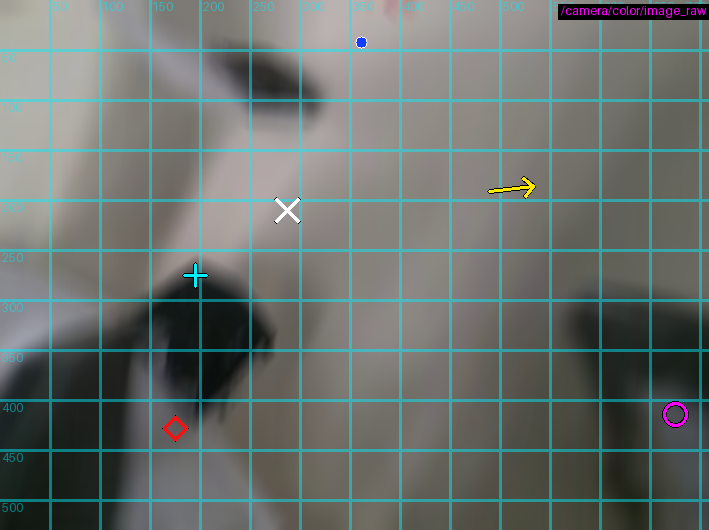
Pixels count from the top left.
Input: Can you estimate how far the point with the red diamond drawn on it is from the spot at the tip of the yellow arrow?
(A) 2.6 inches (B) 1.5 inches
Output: A
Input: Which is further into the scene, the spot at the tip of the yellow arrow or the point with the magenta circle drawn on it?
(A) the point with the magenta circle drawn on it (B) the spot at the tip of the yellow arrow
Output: B
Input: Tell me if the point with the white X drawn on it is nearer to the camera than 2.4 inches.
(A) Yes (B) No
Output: B
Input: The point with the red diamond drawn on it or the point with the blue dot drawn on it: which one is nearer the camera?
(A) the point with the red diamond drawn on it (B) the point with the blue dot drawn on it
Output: A
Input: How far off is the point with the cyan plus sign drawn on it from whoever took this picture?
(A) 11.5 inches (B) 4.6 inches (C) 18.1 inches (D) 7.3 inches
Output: B
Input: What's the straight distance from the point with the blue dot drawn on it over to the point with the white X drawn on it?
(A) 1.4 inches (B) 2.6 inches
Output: A
